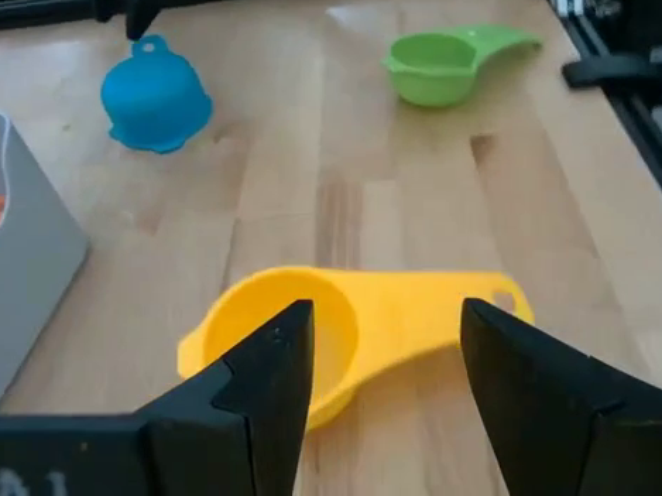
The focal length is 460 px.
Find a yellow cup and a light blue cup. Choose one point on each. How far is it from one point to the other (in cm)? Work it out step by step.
Yellow cup: pixel (386, 313), depth ≈ 17.4 cm
Light blue cup: pixel (155, 101), depth ≈ 29.3 cm
Difference in the image plane ≈ 18.2 cm
Depth difference = 29.3 - 17.4 = 11.9 cm
Total distance = √(difference in the image plane² + depth difference²) = √(18.2² + 11.9²) = 21.7 cm
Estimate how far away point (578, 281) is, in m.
0.208
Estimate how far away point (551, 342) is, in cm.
8.1
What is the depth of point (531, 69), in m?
0.316
